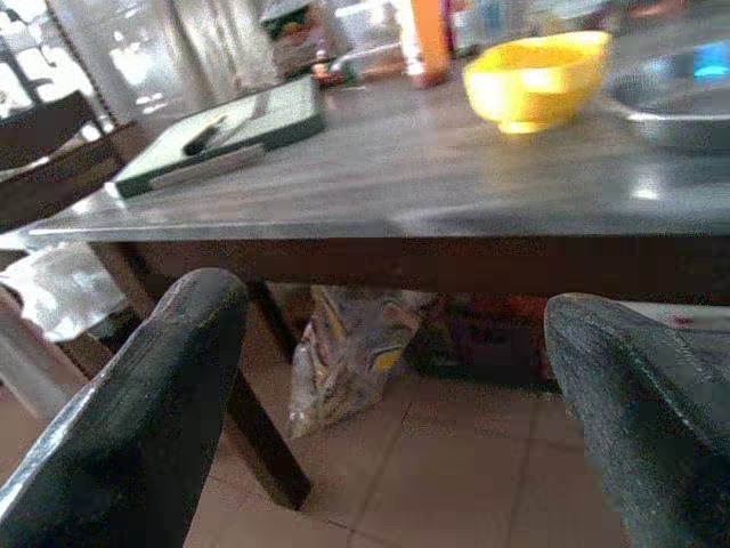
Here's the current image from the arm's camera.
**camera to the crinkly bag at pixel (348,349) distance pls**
The crinkly bag at pixel (348,349) sits about 1045 mm away.

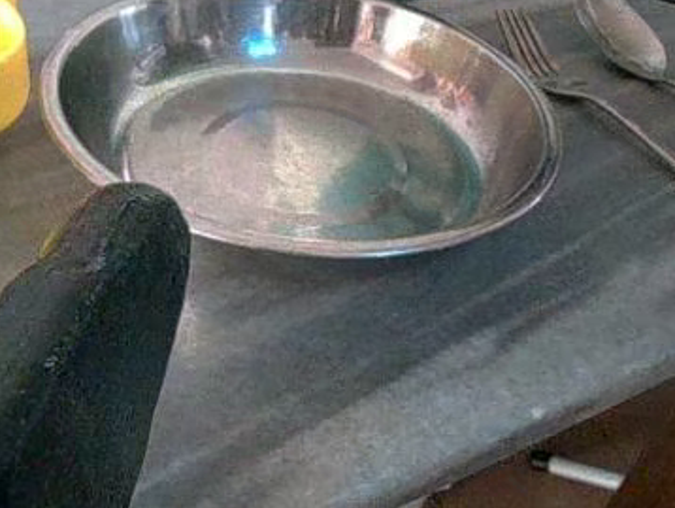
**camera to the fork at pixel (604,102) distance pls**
The fork at pixel (604,102) sits about 314 mm away.

